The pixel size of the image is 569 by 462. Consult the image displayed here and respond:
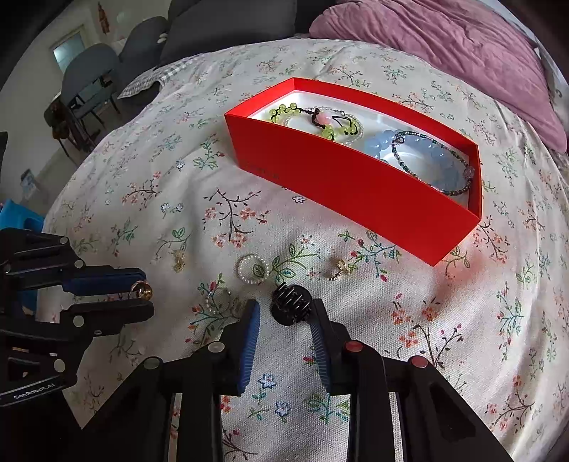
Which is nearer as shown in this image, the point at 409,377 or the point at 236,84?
the point at 409,377

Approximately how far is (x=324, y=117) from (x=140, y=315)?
18.9 centimetres

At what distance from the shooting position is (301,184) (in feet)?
0.497

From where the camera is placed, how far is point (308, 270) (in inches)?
5.22

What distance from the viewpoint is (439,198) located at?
88 mm

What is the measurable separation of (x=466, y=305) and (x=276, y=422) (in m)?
0.136

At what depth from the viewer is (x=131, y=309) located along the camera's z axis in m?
0.097

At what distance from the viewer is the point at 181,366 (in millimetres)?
69

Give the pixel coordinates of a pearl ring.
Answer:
[252, 268]

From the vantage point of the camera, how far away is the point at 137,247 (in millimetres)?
154

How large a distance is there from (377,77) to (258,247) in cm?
31.7

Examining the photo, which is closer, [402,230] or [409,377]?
[409,377]

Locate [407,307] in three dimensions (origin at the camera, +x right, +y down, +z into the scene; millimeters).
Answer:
(72, 34, 112)

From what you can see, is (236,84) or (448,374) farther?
(236,84)

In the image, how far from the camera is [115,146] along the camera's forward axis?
0.929 feet

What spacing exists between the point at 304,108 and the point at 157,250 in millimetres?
171

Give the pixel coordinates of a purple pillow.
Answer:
(444,46)

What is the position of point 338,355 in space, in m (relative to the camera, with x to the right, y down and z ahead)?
(0.020, 0.040, 0.075)

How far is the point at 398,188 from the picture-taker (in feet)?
0.335
